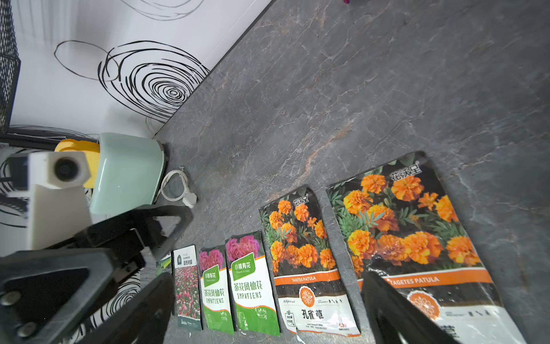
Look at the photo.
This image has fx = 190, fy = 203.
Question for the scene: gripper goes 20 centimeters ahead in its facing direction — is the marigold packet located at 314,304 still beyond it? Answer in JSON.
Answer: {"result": false}
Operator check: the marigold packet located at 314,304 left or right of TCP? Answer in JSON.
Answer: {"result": "right"}
